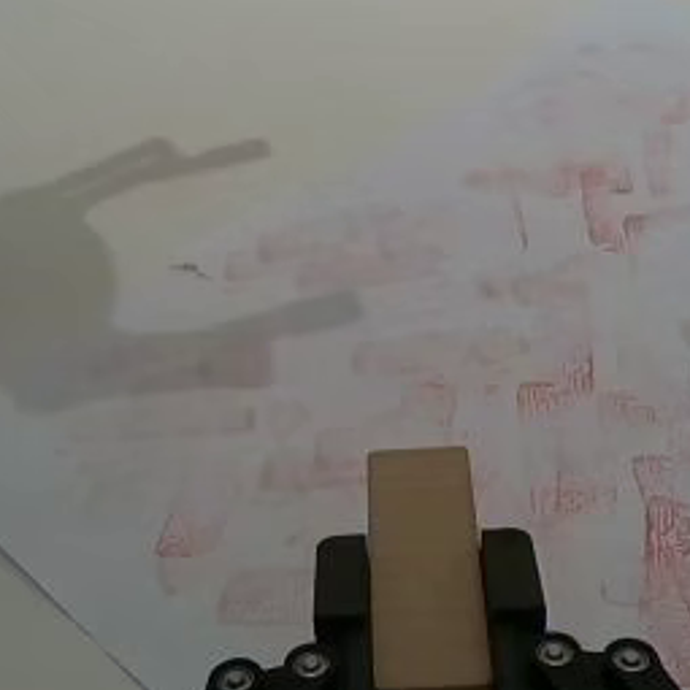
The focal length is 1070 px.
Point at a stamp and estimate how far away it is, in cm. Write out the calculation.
Pixel: (428, 602)
Opposite edges: (368, 616), (484, 611)
Size in pixels = sqrt((484 - 368)^2 + (616 - 611)^2) = 116 px
Physical size: about 1.7 cm
Depth = focal length * physical size / size in pixels = 1070 * 1.7 / 116 = 15.7 cm
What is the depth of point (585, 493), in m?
0.216
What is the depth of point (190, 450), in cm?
22.9
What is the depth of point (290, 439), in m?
0.230
